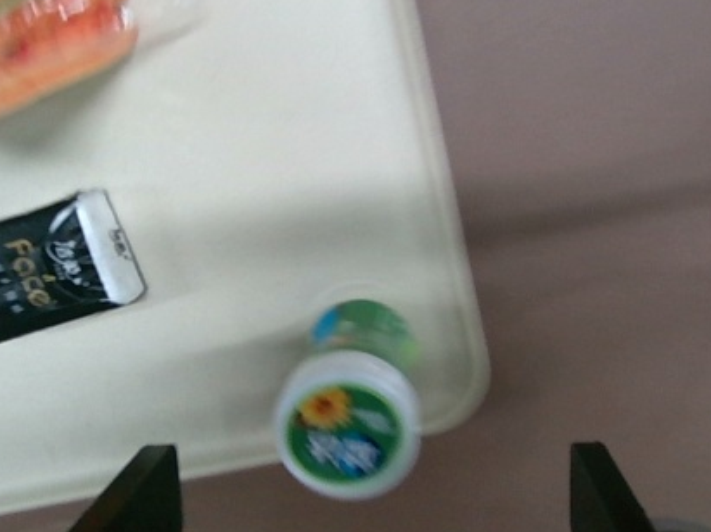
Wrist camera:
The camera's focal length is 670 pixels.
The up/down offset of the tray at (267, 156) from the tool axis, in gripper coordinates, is 63 mm up.
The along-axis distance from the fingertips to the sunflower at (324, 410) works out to 90 mm.
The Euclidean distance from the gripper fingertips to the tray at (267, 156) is 186 mm.
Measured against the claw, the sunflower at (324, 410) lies left.
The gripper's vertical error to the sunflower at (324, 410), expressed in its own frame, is 29 mm down.
